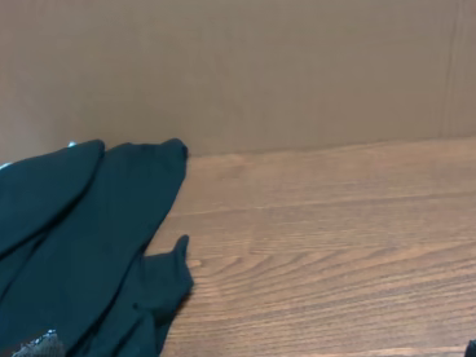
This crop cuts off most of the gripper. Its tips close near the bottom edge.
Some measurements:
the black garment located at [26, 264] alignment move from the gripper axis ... 213 millimetres left / 139 millimetres down
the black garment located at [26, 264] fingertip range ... 350 millimetres
